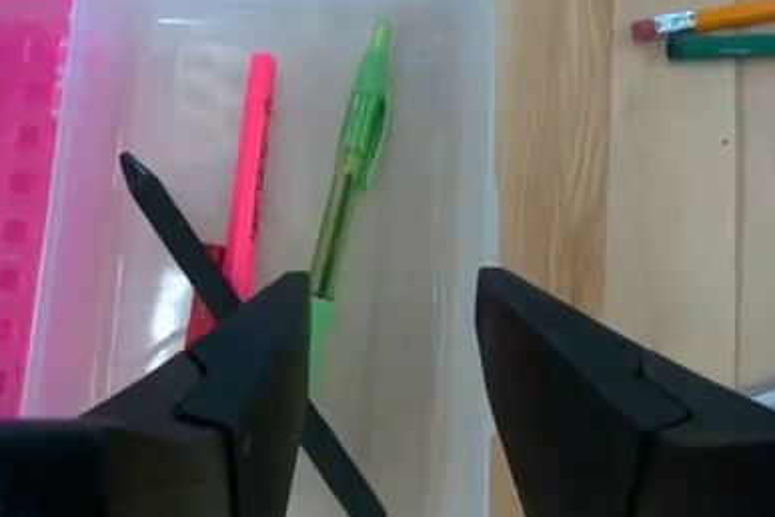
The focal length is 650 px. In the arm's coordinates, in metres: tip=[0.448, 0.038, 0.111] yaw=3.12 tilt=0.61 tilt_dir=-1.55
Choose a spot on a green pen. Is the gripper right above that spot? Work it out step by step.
Green pen: pixel (363, 133)
Where the gripper would land: (382, 332)
Gap right in the image: about -0.005 m
Gap up in the image: about 0.065 m
Image right, in the arm's axes = (cos(yaw), sin(yaw)) = (cos(3.12), sin(3.12)) = (-1.000, 0.022)
Image up, in the arm's axes = (-sin(yaw), cos(yaw)) = (-0.022, -1.000)
Move = gap right * image right + gap up * image up = -0.005 * (-1.000, 0.022) + 0.065 * (-0.022, -1.000) = (0.004, -0.065) m
Goal = tip + move = (0.448, 0.038) + (0.004, -0.065) = (0.452, -0.027) m
Length of the move = sqrt(0.004^2 + (-0.065)^2) = 0.065 m
Lined up (within 0.02 m)? 0.065 >= 0.02, so no
